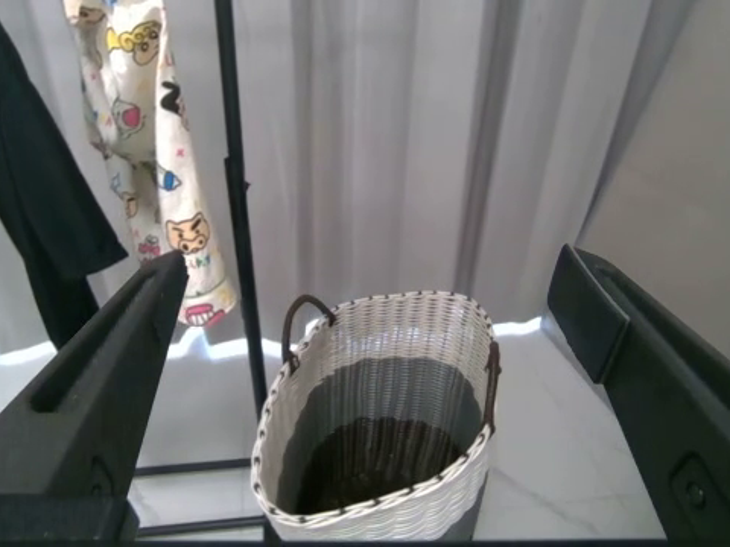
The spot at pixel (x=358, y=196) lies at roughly 115.5 cm from the camera.
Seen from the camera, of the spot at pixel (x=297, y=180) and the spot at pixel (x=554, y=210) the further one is the spot at pixel (x=554, y=210).
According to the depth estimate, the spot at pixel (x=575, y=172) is 126.0 cm from the camera.
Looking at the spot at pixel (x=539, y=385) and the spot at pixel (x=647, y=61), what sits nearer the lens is the spot at pixel (x=647, y=61).
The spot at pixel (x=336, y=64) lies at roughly 96.4 cm from the camera.
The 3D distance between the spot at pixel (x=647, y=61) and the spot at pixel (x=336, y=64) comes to 72.5 cm.
